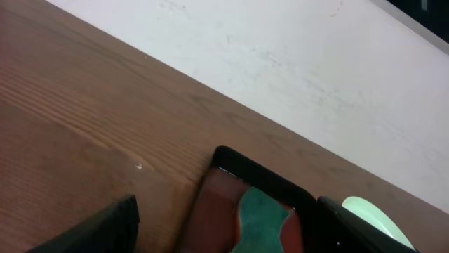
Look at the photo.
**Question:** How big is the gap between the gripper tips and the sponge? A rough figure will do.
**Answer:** It measures 22 cm.

